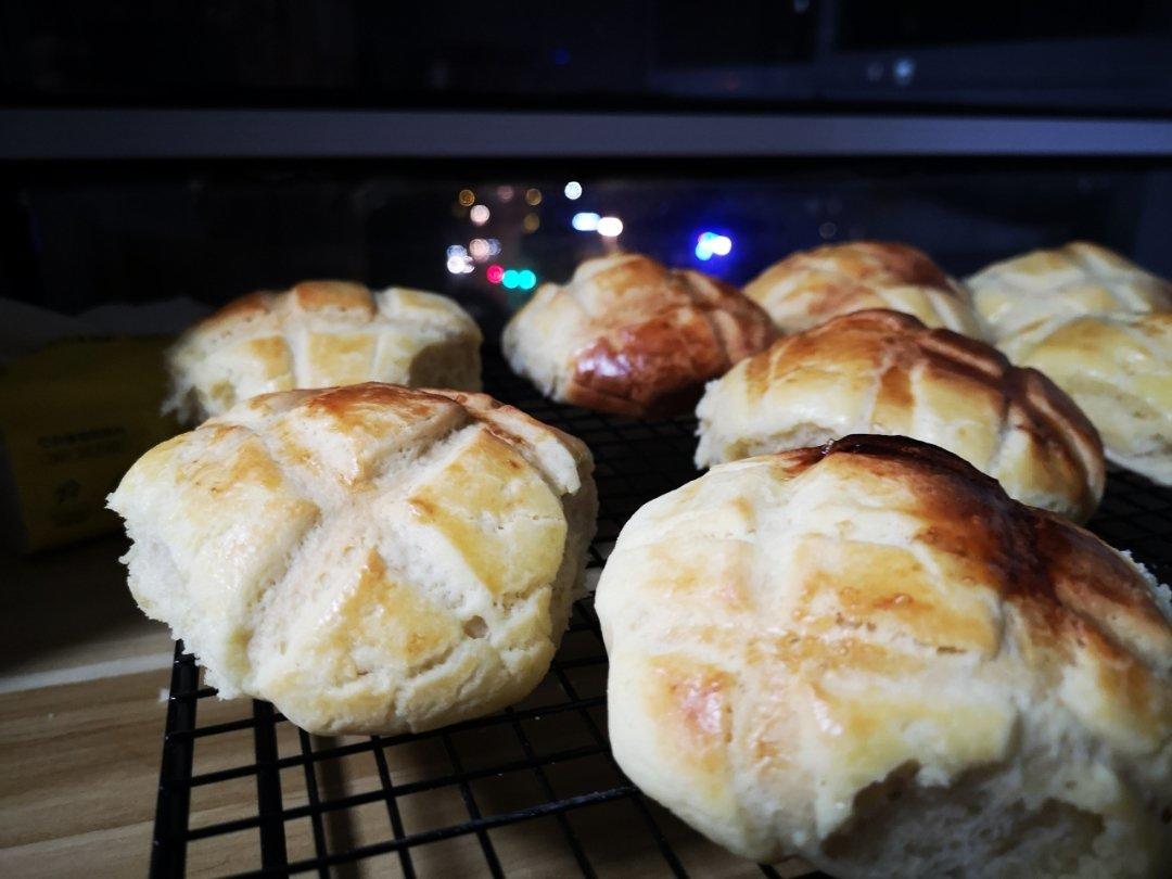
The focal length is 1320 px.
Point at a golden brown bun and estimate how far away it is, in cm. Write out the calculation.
Pixel: (364, 552)
Edge pixels: (135, 545), (582, 559)
Apparent size = sqrt((582 - 135)**2 + (559 - 545)**2) = 447 px
Physical size ~ 7.8 cm
Depth = focal length * physical size / apparent size = 1320 * 7.8 / 447 = 23.0 cm
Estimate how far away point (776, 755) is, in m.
0.193
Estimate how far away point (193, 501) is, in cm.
23.7
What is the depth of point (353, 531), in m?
0.230
